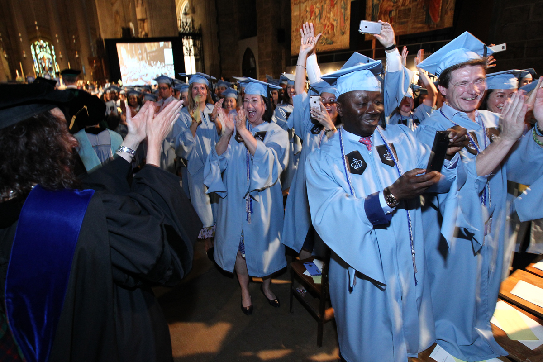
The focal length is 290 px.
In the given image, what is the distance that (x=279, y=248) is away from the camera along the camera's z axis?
3.26 metres

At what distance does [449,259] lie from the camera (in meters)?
2.19

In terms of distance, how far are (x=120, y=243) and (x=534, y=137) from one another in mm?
2801

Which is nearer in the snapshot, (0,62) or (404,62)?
(404,62)

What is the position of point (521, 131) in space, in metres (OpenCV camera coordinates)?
(1.56, -0.31, 1.81)

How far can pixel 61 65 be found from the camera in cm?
1875

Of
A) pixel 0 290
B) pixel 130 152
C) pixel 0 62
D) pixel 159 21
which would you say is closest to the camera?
pixel 0 290

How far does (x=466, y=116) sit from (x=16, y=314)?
2834 millimetres

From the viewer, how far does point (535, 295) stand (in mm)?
2318

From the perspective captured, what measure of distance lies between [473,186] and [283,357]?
213 cm

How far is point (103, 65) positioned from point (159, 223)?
69.7 ft

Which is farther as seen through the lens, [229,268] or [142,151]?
[142,151]

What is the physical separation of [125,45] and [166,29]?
257 cm

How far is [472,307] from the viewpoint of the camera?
2.11 meters

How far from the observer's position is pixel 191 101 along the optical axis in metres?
4.83

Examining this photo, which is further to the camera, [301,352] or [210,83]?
[210,83]

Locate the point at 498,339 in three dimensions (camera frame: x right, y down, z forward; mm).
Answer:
(1688, 1174, 2158)

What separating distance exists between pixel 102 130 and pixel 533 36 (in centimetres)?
936

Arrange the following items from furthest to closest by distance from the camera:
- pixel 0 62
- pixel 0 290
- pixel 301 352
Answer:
pixel 0 62 > pixel 301 352 > pixel 0 290

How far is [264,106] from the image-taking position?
3.31 meters

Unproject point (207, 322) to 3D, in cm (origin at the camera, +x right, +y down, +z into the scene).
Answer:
(-69, 151, 310)

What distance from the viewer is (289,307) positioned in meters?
3.24

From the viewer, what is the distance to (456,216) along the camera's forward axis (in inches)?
69.7
